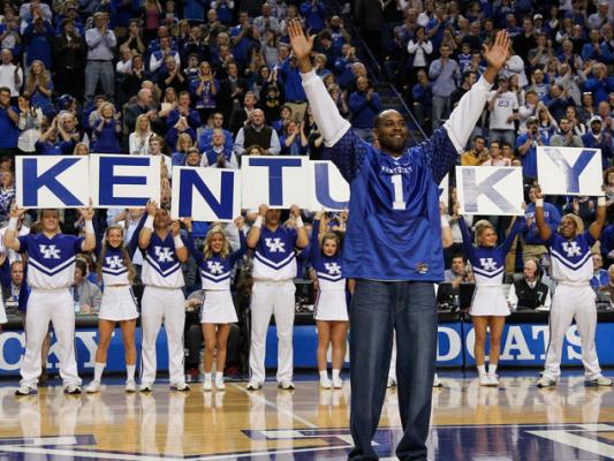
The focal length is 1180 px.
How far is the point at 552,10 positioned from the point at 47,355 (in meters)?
13.6

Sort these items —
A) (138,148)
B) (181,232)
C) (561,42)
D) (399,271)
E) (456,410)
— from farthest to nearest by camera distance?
1. (561,42)
2. (138,148)
3. (181,232)
4. (456,410)
5. (399,271)

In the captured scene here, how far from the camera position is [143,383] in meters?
14.3

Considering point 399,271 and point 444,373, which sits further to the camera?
point 444,373

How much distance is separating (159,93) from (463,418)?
10283 mm

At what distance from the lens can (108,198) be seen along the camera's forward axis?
14.5 metres

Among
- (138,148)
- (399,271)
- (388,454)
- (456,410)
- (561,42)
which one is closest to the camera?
(399,271)

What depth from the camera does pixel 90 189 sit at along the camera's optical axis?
47.6ft

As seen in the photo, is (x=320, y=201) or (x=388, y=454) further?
(x=320, y=201)

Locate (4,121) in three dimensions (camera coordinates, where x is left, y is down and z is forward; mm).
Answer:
(4824, -1733, 18858)

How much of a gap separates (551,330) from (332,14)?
471 inches

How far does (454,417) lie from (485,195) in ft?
13.6

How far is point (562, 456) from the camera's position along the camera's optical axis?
876 centimetres

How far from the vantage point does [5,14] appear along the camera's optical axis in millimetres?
21082

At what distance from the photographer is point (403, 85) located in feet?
75.5

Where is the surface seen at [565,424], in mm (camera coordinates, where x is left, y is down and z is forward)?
(-2356, 1773, 10768)

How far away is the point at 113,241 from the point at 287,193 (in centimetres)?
222

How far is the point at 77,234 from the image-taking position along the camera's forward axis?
699 inches

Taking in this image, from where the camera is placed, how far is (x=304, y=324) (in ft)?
54.8

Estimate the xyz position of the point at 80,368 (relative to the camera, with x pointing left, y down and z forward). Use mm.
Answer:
(3094, 1877, 16139)

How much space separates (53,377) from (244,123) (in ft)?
17.6

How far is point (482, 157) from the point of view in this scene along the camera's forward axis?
18787 millimetres

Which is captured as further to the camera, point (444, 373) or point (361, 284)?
point (444, 373)
